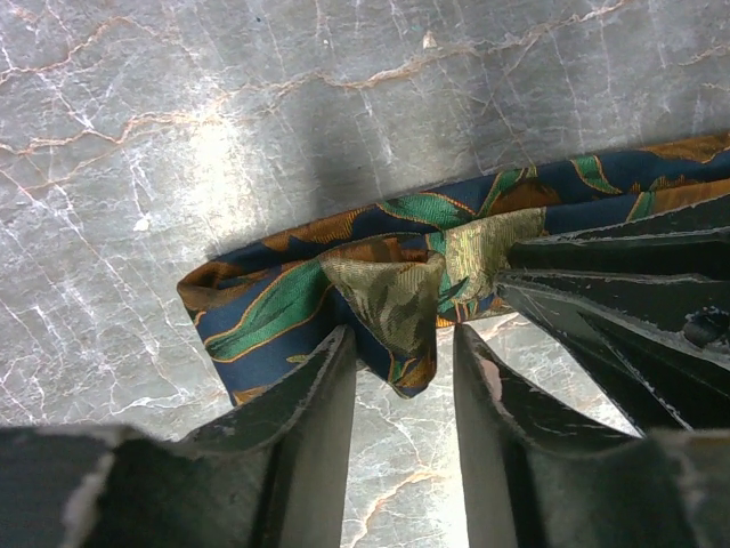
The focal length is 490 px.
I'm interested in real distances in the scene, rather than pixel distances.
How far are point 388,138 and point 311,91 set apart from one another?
2.7 centimetres

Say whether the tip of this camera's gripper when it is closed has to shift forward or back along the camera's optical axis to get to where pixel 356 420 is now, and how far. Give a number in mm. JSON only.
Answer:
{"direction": "forward", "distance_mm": 43}

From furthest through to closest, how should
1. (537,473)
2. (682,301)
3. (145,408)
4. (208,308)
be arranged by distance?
(145,408)
(208,308)
(682,301)
(537,473)

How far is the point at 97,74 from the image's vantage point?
148 mm

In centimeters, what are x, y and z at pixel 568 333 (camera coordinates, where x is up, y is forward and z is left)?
(-1.8, 14.3, -6.1)

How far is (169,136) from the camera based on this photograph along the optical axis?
154mm

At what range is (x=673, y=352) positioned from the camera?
112mm

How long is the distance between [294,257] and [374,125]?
0.161ft

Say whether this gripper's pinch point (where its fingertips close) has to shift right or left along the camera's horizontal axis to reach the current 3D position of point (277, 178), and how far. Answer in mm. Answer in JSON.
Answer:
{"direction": "left", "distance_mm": 39}

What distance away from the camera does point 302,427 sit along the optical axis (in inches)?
3.06

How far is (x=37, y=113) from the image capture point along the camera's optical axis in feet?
0.49

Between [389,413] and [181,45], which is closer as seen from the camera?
[181,45]

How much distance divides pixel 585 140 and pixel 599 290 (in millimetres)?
68

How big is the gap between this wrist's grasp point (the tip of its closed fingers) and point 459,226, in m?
0.04

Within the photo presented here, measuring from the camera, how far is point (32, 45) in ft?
0.47

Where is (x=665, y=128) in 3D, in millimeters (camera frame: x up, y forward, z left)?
(51, 162, -104)

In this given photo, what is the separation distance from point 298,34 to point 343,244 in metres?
0.06

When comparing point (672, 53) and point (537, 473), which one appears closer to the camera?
point (537, 473)

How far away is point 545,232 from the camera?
0.16 meters

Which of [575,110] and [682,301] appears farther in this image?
[575,110]

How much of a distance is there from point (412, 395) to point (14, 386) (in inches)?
5.36

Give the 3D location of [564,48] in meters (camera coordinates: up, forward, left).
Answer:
(0.072, 0.152, -0.064)

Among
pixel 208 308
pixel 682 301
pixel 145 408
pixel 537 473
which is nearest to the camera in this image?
pixel 537 473

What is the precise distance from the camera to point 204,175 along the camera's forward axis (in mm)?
158

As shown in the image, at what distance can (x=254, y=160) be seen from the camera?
158 millimetres

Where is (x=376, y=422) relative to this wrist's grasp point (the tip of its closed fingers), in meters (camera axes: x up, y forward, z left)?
(-0.039, 0.043, 0.007)

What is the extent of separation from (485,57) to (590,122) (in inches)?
1.67
